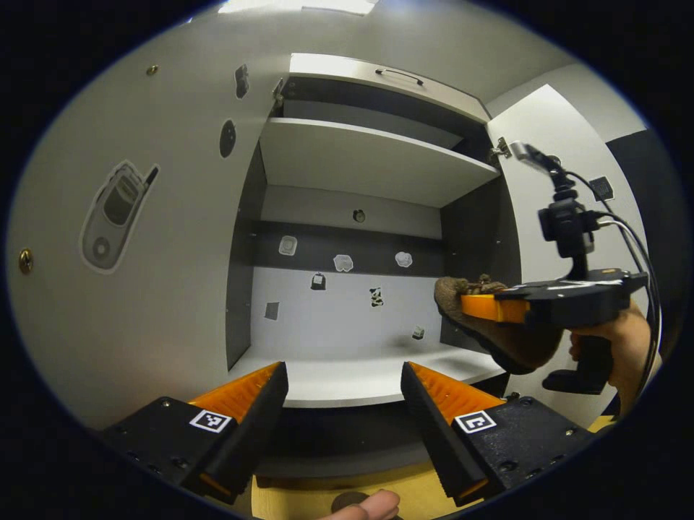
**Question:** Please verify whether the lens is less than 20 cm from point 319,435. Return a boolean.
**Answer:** false

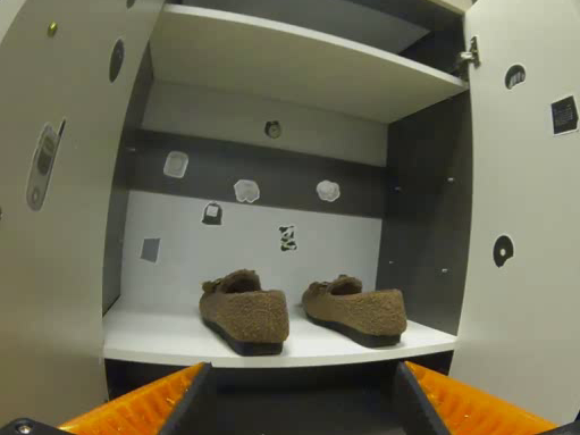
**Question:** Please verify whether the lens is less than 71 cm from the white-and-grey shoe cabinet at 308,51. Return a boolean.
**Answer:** true

